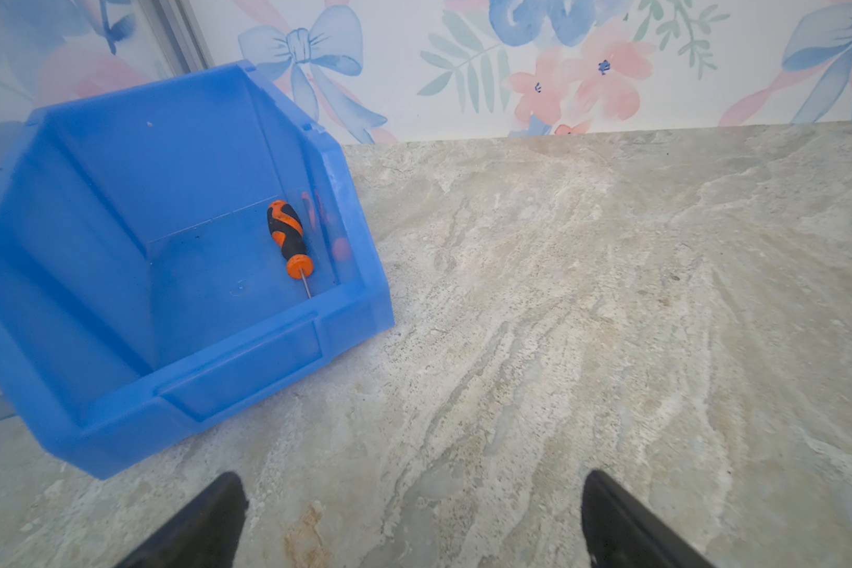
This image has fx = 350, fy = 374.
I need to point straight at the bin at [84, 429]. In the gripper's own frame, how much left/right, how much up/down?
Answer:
Left: 133 mm, down: 24 mm.
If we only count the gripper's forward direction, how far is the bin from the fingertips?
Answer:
43 mm.
